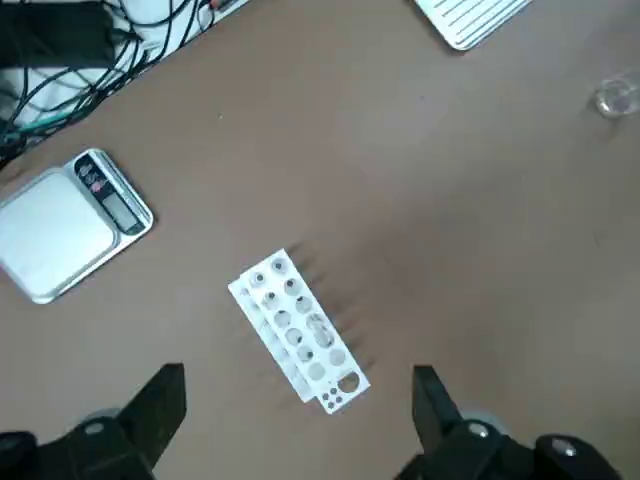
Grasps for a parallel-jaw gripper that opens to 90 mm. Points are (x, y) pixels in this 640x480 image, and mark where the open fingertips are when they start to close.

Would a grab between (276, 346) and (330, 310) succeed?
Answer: Yes

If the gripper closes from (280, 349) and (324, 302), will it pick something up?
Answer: Yes

